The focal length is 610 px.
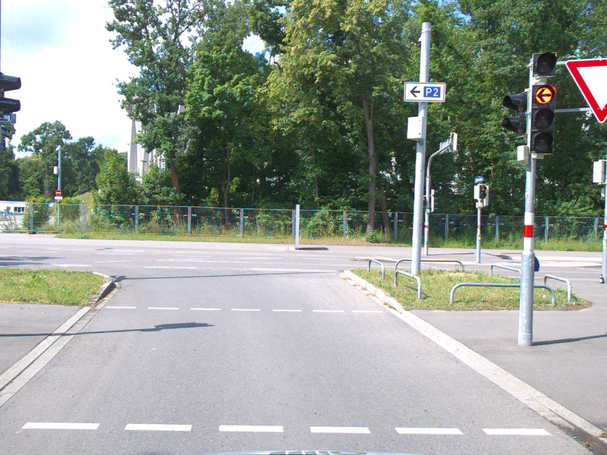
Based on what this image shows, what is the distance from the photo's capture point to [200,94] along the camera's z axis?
4045 cm

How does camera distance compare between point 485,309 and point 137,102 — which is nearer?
point 485,309

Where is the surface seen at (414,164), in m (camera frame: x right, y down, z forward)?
(7.59, -4.11, 42.23)

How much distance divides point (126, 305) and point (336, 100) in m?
31.9

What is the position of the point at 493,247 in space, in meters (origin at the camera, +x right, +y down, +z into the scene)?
(12.00, 1.19, 39.15)

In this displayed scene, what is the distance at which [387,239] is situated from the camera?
135 ft

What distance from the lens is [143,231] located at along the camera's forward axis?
40765 millimetres

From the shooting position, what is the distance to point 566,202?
1735 inches

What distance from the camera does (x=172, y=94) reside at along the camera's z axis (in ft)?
138

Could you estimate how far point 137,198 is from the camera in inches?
1659

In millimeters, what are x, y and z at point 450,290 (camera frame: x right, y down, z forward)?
(2947, 1204, 12387)

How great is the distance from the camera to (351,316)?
32.4 ft

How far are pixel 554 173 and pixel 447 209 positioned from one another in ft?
40.4

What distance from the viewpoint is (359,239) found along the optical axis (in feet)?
133

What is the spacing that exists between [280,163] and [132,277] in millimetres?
32192

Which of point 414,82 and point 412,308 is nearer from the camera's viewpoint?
point 412,308

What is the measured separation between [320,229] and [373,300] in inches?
1200

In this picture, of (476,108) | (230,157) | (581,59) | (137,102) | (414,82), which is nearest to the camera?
(581,59)

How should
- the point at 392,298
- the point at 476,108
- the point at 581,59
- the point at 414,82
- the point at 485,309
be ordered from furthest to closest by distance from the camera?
the point at 476,108 → the point at 414,82 → the point at 392,298 → the point at 485,309 → the point at 581,59

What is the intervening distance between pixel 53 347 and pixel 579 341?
658 cm

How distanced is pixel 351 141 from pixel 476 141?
47.1 feet

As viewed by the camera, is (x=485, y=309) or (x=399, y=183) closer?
(x=485, y=309)

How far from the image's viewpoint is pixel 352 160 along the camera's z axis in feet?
146
